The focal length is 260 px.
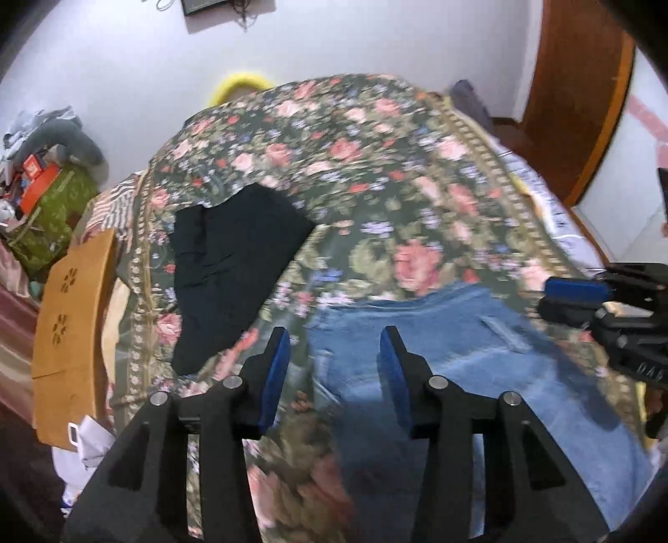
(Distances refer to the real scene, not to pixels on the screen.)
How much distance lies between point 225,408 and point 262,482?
13.4cm

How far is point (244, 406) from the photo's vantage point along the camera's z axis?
2.72 inches

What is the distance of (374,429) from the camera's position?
0.113 m

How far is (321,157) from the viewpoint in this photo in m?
0.412

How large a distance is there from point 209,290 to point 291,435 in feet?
0.764

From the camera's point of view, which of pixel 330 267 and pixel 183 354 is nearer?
pixel 330 267

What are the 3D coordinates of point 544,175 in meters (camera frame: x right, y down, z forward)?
(1.384, -0.621, 1.186)

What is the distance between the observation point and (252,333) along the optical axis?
0.744ft

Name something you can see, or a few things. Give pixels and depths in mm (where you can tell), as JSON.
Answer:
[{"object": "wooden board", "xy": [71, 318]}, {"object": "black garment", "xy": [234, 267], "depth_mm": 337}, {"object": "bed", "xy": [376, 176], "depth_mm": 306}]

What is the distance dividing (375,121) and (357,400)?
500 mm

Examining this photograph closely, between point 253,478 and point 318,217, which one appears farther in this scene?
point 318,217

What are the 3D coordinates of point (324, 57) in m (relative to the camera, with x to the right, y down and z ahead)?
(-0.057, -1.080, 0.979)

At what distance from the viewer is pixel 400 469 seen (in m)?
0.096

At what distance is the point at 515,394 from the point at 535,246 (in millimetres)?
361

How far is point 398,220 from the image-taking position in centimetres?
27.1

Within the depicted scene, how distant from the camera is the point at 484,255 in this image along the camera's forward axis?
30.2cm

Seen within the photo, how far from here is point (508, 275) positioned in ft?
0.948

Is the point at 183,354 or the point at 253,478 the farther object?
the point at 183,354
